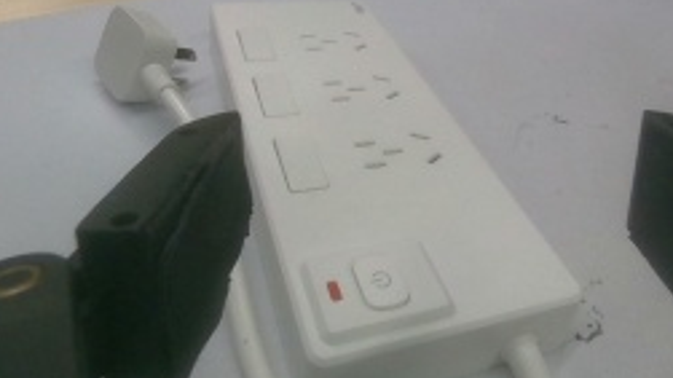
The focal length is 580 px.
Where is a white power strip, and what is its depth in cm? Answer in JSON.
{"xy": [416, 272], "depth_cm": 17.2}
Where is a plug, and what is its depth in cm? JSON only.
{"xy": [135, 52], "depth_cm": 25.1}
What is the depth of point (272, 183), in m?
0.197
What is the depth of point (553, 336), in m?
0.179
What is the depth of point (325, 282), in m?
0.163
